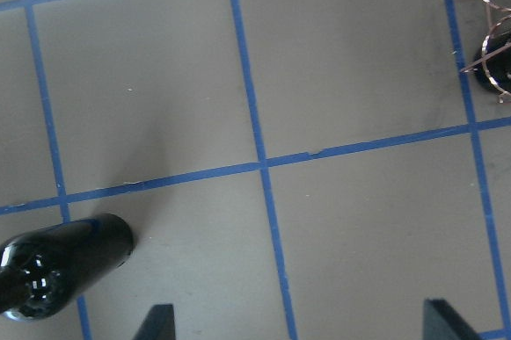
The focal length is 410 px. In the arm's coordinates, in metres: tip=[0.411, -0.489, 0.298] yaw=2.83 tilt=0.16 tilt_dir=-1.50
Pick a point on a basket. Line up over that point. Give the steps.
Basket: at (509, 36)
Where the gripper would land: (293, 224)
Error right in the image: about 0.228 m
Error up in the image: about 0.196 m
Image right, in the arm's axes = (cos(yaw), sin(yaw)) = (cos(2.83), sin(2.83)) = (-0.952, 0.307)
Image up, in the arm's axes = (-sin(yaw), cos(yaw)) = (-0.307, -0.952)
Move = error right * image right + error up * image up = 0.228 * (-0.952, 0.307) + 0.196 * (-0.307, -0.952) = (-0.277, -0.117) m
New position = tip + move = (0.411, -0.489) + (-0.277, -0.117) = (0.134, -0.606) m
Length of the move = sqrt((-0.277)^2 + (-0.117)^2) = 0.301 m
Lined up to begin with (within 0.02 m)? 0.301 >= 0.02, so no
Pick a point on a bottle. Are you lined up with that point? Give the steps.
Bottle: at (62, 264)
Where the gripper would land: (293, 224)
Error right in the image: about -0.180 m
Error up in the image: about -0.014 m
Image right, in the arm's axes = (cos(yaw), sin(yaw)) = (cos(2.83), sin(2.83)) = (-0.952, 0.307)
Image up, in the arm's axes = (-sin(yaw), cos(yaw)) = (-0.307, -0.952)
Move = error right * image right + error up * image up = -0.180 * (-0.952, 0.307) + (-0.014) * (-0.307, -0.952) = (0.176, -0.042) m
New position = tip + move = (0.411, -0.489) + (0.176, -0.042) = (0.587, -0.531) m
Length of the move = sqrt(0.176^2 + (-0.042)^2) = 0.181 m
Lined up (within 0.02 m)? 0.181 >= 0.02, so no
